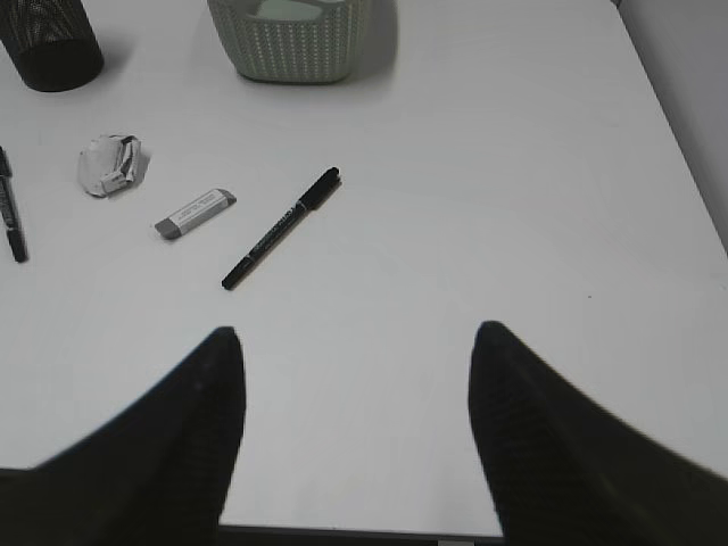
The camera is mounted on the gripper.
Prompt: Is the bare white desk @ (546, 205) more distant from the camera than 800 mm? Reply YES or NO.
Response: NO

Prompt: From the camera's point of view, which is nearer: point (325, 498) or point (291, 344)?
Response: point (325, 498)

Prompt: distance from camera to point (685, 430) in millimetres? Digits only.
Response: 342

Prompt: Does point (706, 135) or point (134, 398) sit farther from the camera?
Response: point (706, 135)

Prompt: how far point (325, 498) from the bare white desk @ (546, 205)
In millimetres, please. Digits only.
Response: 279

